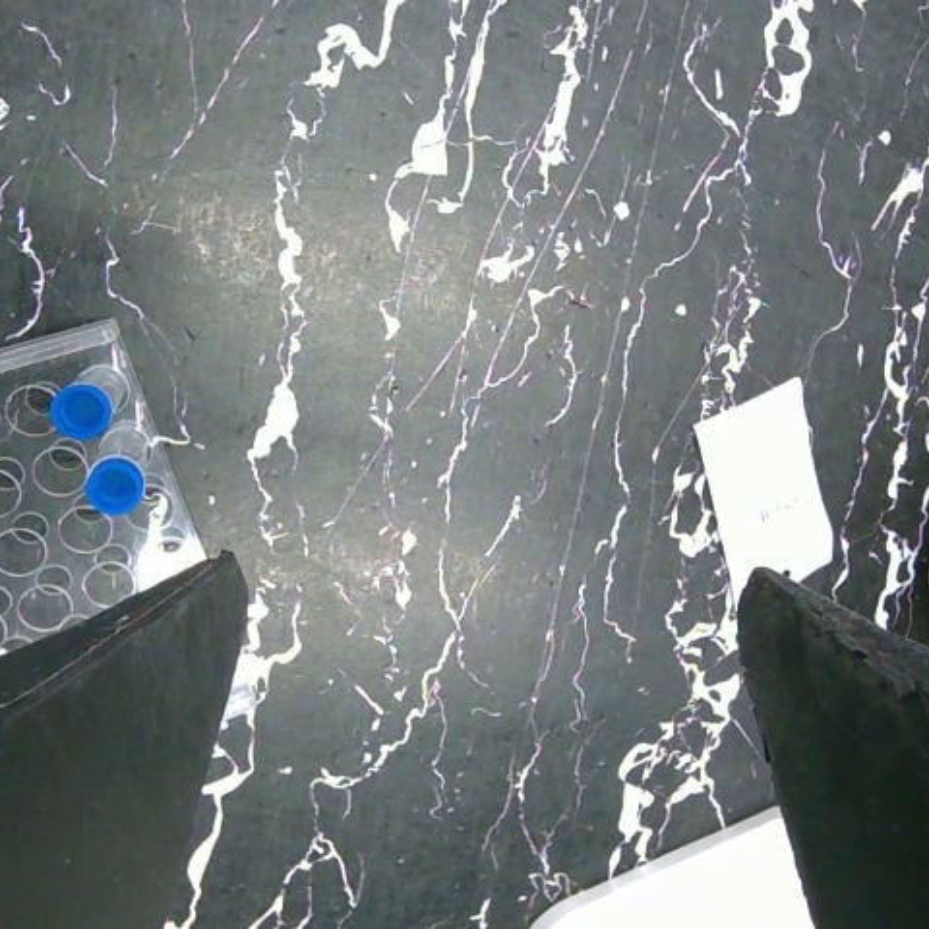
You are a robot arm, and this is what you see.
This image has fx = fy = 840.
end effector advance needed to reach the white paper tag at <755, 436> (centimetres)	17.0
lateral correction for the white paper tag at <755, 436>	right
